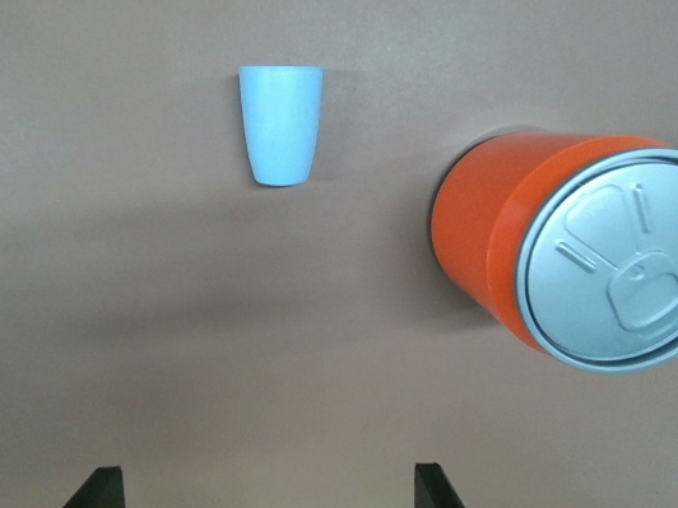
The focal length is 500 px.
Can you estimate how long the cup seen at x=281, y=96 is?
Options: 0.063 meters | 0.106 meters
0.106 meters
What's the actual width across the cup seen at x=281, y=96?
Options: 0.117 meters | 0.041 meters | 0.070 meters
0.070 meters
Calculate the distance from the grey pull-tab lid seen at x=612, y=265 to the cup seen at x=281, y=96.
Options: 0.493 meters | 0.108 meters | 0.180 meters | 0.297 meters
0.297 meters
